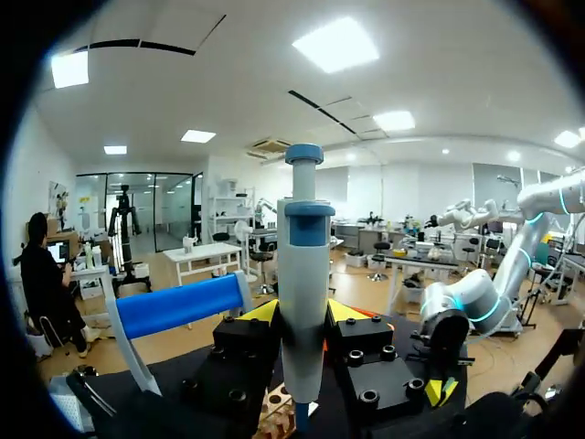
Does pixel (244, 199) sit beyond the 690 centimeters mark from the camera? no
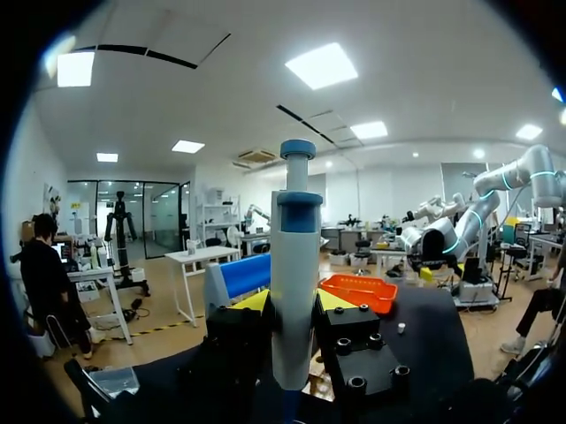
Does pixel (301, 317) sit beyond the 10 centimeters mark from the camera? no
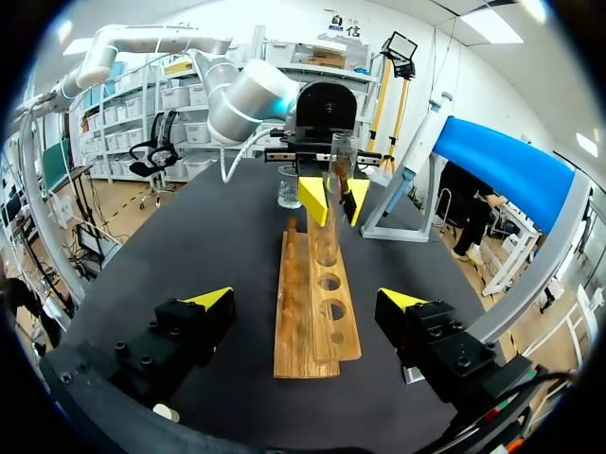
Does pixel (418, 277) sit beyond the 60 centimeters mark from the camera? no
